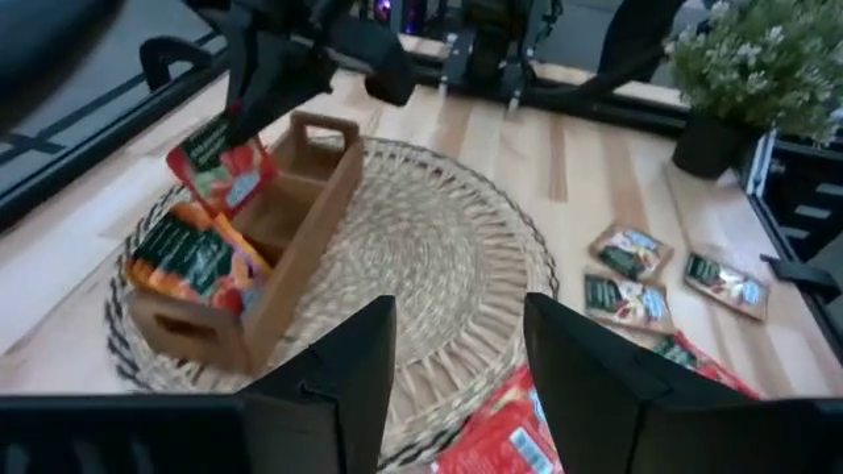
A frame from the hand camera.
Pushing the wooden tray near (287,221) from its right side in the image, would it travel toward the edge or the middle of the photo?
the edge

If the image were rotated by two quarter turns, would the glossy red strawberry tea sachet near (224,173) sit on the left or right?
right

